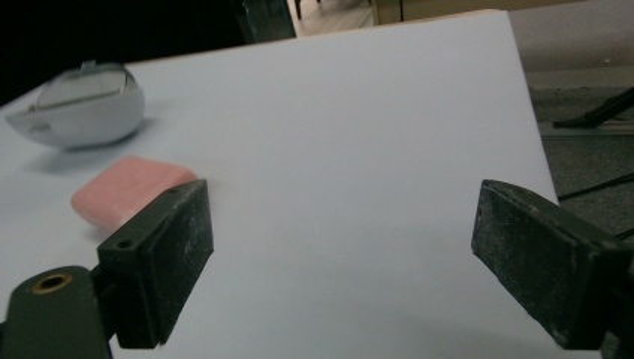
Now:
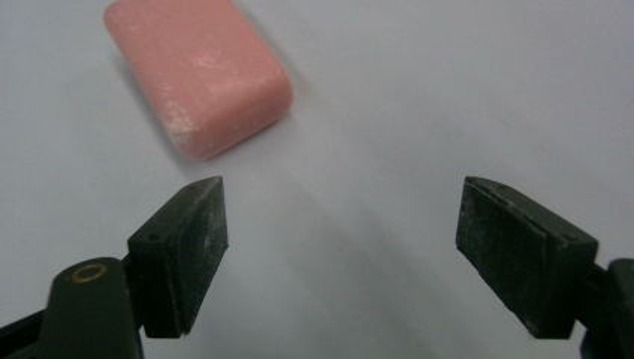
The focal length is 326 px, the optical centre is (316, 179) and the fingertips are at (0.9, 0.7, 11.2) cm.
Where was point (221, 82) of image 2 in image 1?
[151, 188]
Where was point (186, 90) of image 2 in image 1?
[128, 201]
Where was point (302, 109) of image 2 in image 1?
[217, 193]
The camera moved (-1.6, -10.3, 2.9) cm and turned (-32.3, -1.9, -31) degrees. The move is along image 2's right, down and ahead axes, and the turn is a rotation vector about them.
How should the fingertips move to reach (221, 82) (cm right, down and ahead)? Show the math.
Match in image 1: (151, 188)
Lens distortion: small
With the camera's turn undone = (151, 188) rotated by (32.3, 1.9, 31) degrees = (205, -117)
Shift in y = -117 - 82 = -199 px
Pixels from centre = -117 - 179 = -296 px
Depth = (focal length × move down - pixels from centre × move ahead) / shift = (326 × (-10.3) - (-296) × 2.9) / (-199) = (-3357.8 - (-858.4)) / (-199) = -2499.4 / (-199) = 12.6 cm
Right of the camera = (x - centre x) × depth / focal length = (221 - 316) × 12.6 / 326 = -3.7 cm
Down from the camera = (y - centre y) × depth / focal length = (82 - 179) × 12.6 / 326 = -3.7 cm
From the fingertips = (right, down, depth) - fingertips = (-3.7, -3.7, 12.6) - (0.9, 0.7, 11.2) = (-4.6, -4.4, 1.4) cm
Between the fingers? no
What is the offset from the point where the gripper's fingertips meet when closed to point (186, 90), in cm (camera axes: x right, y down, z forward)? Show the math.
Match in image 1: (128, 201)
Lens distortion: small
With the camera's turn undone = (128, 201) rotated by (32.3, 1.9, 31) degrees = (175, -115)
Shift in y = -115 - 90 = -205 px
Pixels from centre = -115 - 179 = -294 px
Depth = (focal length × move down - pixels from centre × move ahead) / shift = (326 × (-10.3) - (-294) × 2.9) / (-205) = (-3357.8 - (-852.6)) / (-205) = -2505.2 / (-205) = 12.2 cm
Right of the camera = (x - centre x) × depth / focal length = (186 - 316) × 12.2 / 326 = -4.9 cm
Down from the camera = (y - centre y) × depth / focal length = (90 - 179) × 12.2 / 326 = -3.3 cm
From the fingertips = (right, down, depth) - fingertips = (-4.9, -3.3, 12.2) - (0.9, 0.7, 11.2) = (-5.8, -4.0, 1.0) cm
Between the fingers? no
